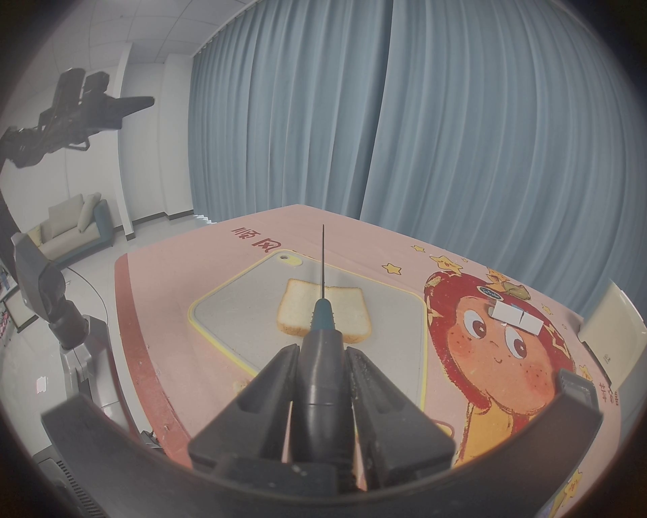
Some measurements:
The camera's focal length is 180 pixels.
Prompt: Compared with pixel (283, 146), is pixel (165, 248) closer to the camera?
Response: yep

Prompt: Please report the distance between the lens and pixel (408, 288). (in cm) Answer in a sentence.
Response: The z-distance from the camera to pixel (408, 288) is 25.6 cm.

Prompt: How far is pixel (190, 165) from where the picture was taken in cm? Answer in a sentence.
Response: The distance between the lens and pixel (190, 165) is 222.5 cm.

